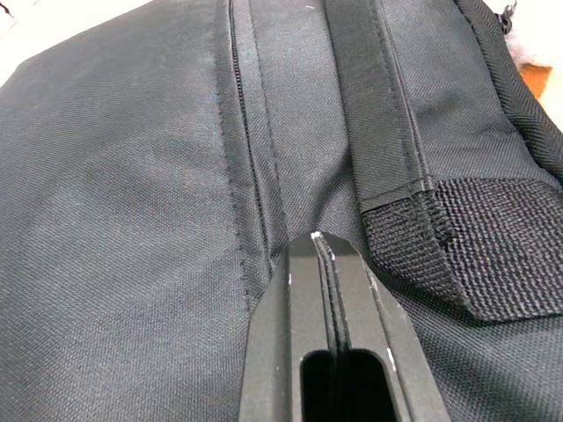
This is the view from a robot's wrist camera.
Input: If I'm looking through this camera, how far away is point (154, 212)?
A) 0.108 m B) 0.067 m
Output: A
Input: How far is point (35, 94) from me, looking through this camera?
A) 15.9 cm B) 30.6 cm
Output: A
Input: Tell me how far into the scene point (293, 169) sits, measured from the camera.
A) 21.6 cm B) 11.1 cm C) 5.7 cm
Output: B
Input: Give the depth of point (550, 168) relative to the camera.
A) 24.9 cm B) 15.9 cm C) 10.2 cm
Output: C
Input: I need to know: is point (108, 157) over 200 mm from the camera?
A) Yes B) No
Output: B
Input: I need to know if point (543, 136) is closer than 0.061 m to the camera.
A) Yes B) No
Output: B
